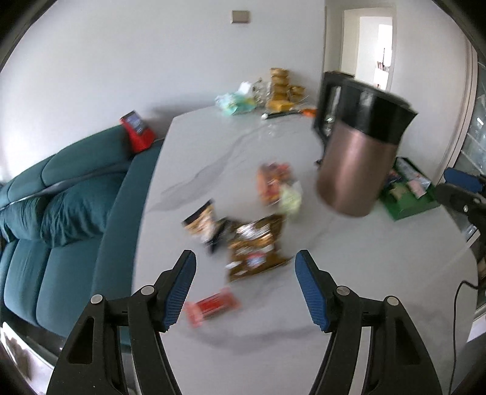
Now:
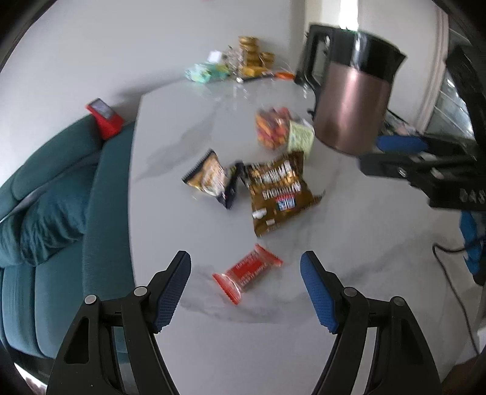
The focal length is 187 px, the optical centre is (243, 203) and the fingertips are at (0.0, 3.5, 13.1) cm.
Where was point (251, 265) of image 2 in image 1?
[213, 304]
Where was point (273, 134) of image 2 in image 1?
[267, 192]
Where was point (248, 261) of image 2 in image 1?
[211, 300]
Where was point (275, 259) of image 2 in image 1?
[235, 303]
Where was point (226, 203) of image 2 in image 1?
[212, 249]
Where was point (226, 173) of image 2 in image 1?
[215, 225]
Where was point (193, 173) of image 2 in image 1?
[191, 218]
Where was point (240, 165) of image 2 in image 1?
[227, 222]
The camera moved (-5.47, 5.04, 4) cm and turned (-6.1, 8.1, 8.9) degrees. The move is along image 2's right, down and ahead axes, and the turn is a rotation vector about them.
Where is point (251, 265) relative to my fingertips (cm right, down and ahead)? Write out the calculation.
In image 1: (213, 304)
Lens distortion: significant, but it mostly cancels in the depth
Corrected for the turn = (213, 304) rotated by (6.1, -8.1, -8.9) degrees = (202, 287)
Disparity in x = 202 - 251 = -49 px
Pixels from centre = 202 - 243 = -41 px
Depth = (focal length * move right - pixels from centre * move ahead) / disparity = (187 * (-5.47) - (-41) * 4) / (-49) = (-1022.89 - (-164)) / (-49) = -858.89 / (-49) = 17.5 cm
Right of the camera ~ 0.8 cm
Down from the camera ~ 6.1 cm
Offset = (right, down, depth) - fingertips = (0.8, 6.1, 17.5) - (0.0, 3.5, 13.1) = (0.8, 2.6, 4.4) cm
Would the fingertips close on that exact spot? no
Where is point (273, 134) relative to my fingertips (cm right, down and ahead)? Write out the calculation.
In image 1: (267, 192)
Lens distortion: small
Corrected for the turn = (267, 192) rotated by (6.1, -8.1, -8.9) degrees = (237, 170)
Disparity in x = 237 - 273 = -36 px
Pixels from centre = 237 - 243 = -6 px
Depth = (focal length * move right - pixels from centre * move ahead) / disparity = (187 * (-5.47) - (-6) * 4) / (-36) = (-1022.89 - (-24)) / (-36) = -998.89 / (-36) = 27.7 cm
Right of the camera ~ 4.7 cm
Down from the camera ~ -10.7 cm
Offset = (right, down, depth) - fingertips = (4.7, -10.7, 27.7) - (0.0, 3.5, 13.1) = (4.7, -14.2, 14.6) cm
Would the fingertips close on that exact spot? no
